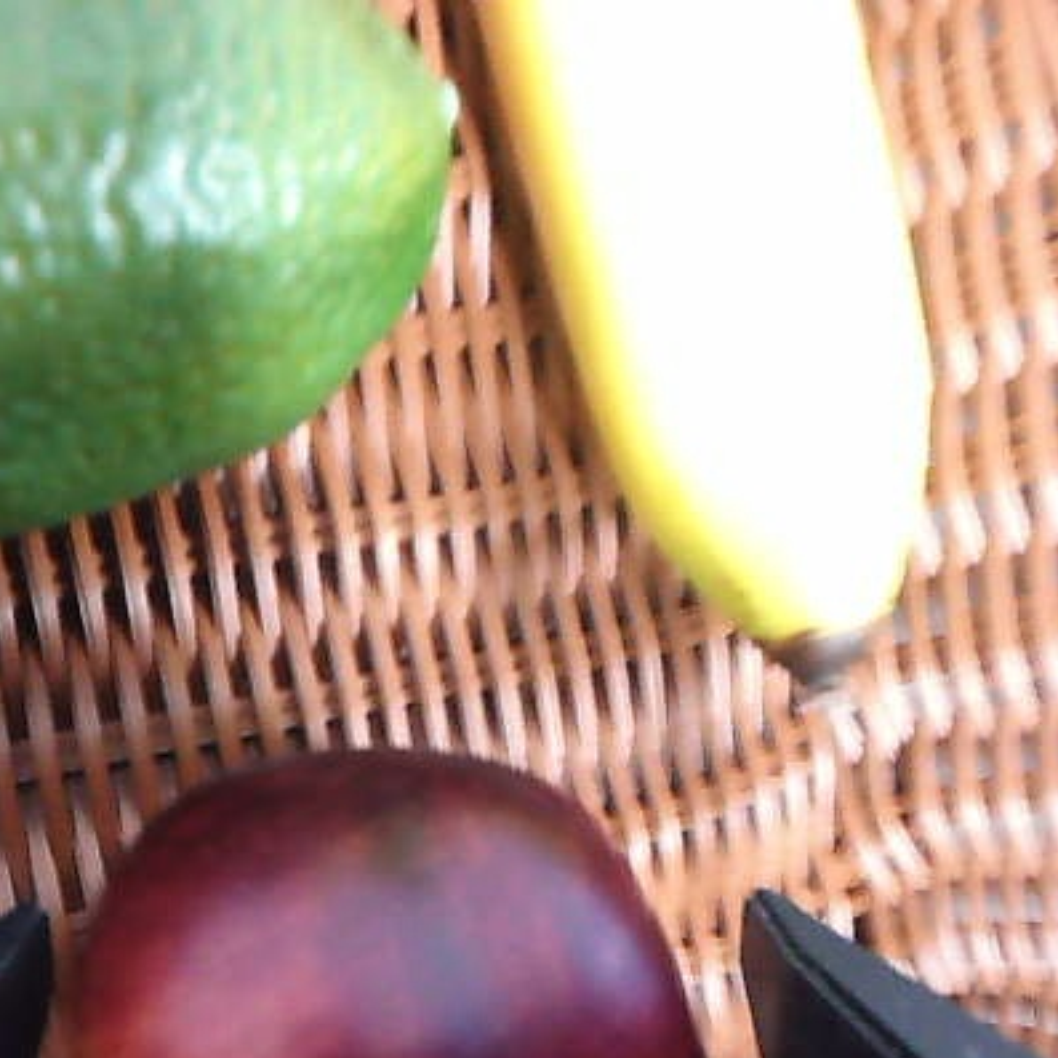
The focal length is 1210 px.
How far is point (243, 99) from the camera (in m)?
0.102
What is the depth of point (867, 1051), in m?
0.094
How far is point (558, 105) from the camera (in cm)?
13.4
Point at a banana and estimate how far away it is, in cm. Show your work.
Location: (696, 145)
Edge pixels: (573, 362), (915, 280)
Span in pixels = √((915 − 573)² + (362 − 280)²) = 352 px
Real span ≈ 3.8 cm
Depth = focal length × real span / span in pixels = 1210 × 3.8 / 352 = 13.1 cm
